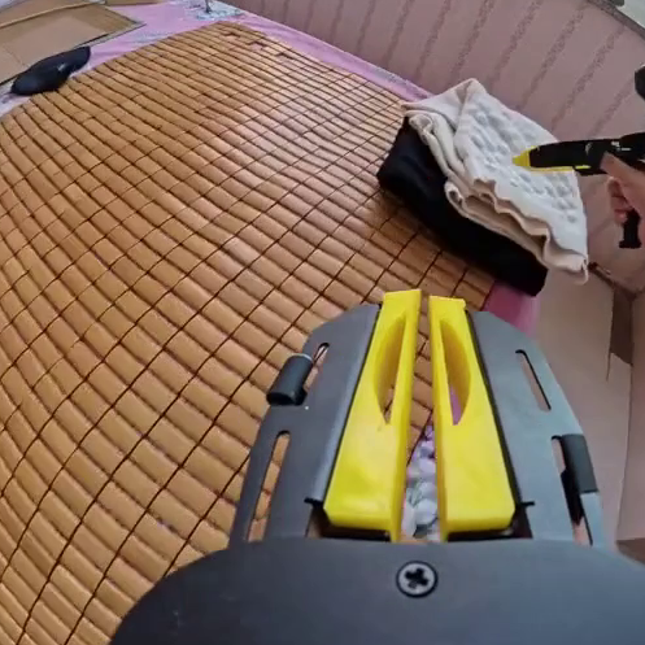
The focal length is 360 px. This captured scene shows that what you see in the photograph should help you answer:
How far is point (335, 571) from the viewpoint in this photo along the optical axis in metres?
0.051

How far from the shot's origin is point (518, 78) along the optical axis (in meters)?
0.967

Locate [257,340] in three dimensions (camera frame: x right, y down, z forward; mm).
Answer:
(-64, 18, 365)

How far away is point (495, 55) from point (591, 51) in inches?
13.38

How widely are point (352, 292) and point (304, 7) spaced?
149.9cm

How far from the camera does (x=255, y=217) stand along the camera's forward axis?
44.2 cm

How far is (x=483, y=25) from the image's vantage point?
89.6cm

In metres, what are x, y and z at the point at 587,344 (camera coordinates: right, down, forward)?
(1.029, 0.107, 1.183)

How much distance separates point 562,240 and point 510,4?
1043 millimetres

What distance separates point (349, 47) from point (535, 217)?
1327 mm

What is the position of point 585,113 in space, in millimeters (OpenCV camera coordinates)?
(879, -742, 909)

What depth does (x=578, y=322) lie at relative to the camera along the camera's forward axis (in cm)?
123.4

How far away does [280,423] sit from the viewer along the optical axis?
3.29 inches

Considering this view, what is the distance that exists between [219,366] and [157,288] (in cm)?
11.2

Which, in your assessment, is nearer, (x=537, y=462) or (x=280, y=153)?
(x=537, y=462)

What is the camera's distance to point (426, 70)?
1.151 meters

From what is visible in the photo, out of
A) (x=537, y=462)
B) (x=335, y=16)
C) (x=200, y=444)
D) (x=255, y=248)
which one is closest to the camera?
(x=537, y=462)

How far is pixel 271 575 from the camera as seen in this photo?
0.052m

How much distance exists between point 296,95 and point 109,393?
1.868 feet

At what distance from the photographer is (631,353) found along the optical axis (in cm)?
118.8

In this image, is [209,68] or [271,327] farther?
[209,68]

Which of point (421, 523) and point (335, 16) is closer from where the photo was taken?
point (421, 523)

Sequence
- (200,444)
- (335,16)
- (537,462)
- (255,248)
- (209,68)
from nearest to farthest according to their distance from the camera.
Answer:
(537,462) < (200,444) < (255,248) < (209,68) < (335,16)
